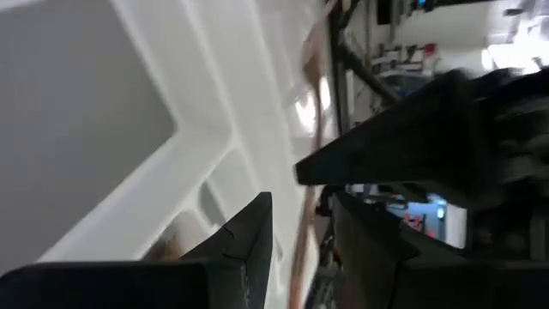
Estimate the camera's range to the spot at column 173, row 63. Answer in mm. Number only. 182
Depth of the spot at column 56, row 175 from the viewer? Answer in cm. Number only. 13.9
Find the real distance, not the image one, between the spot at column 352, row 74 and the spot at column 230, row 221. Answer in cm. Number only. 60.1
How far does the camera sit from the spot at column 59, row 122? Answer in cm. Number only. 13.8
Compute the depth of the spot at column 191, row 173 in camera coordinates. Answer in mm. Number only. 168
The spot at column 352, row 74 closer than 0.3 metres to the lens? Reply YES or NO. NO.
